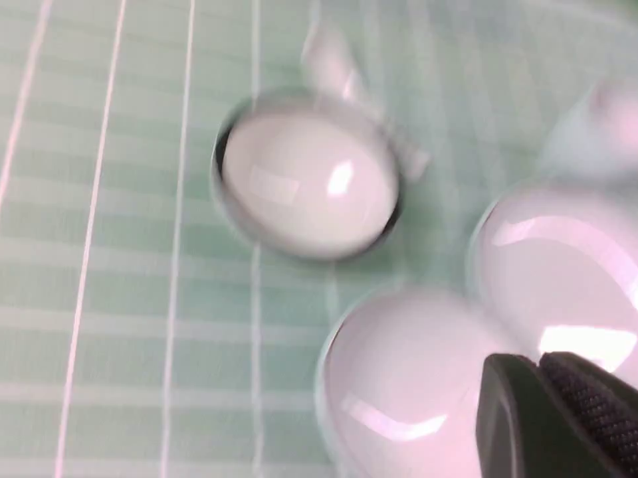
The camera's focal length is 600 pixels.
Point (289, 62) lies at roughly 0.455 m from the camera.
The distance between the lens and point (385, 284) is 0.391 m.
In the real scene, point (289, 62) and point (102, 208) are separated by 0.190 m, point to point.
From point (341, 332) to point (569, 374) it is 0.259 m.
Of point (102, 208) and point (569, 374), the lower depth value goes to point (569, 374).
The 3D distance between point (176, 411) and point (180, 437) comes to 0.013 m.
